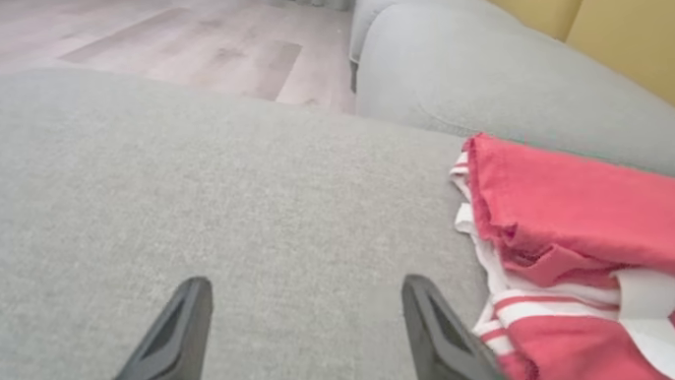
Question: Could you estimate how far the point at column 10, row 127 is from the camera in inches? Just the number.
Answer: 12.0

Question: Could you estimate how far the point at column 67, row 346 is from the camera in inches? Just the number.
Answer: 6.5

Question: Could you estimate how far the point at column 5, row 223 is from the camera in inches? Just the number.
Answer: 8.5

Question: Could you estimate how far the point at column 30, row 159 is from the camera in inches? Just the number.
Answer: 10.6

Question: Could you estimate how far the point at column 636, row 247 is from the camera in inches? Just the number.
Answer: 8.5

